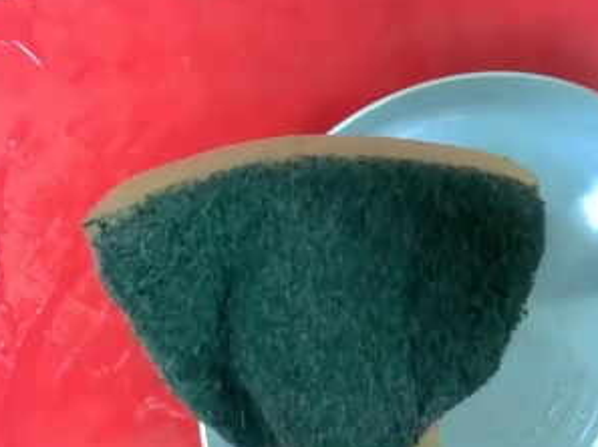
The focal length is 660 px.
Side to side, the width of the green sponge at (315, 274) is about 0.042 m.
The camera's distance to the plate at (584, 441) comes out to 0.235 m.
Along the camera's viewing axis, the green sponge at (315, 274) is 0.075 m out.
